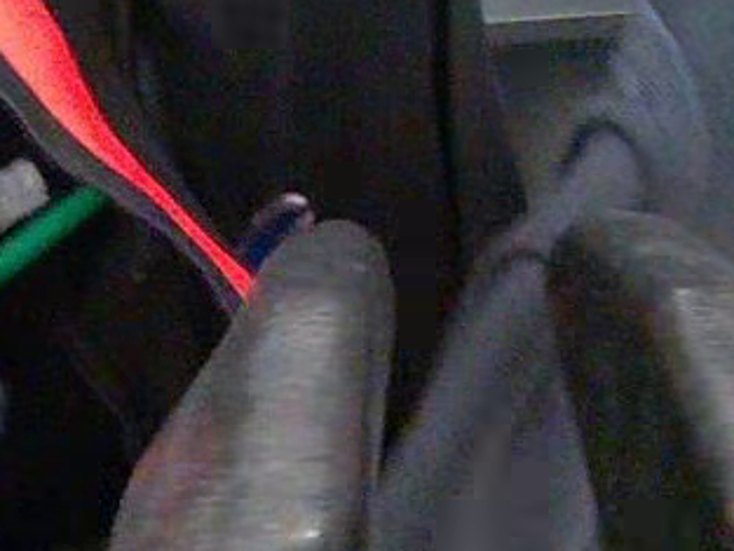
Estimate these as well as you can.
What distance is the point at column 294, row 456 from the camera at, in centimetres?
Approx. 6.0 cm

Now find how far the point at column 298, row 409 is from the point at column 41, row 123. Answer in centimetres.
Approx. 11.3 cm

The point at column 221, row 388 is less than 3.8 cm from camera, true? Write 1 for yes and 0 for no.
0

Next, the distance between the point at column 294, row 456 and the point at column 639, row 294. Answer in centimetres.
Approx. 3.2 cm

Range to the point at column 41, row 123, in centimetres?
Approx. 15.8 cm

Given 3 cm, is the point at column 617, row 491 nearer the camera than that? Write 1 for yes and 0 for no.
0

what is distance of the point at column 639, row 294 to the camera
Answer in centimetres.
Approx. 7.5 cm

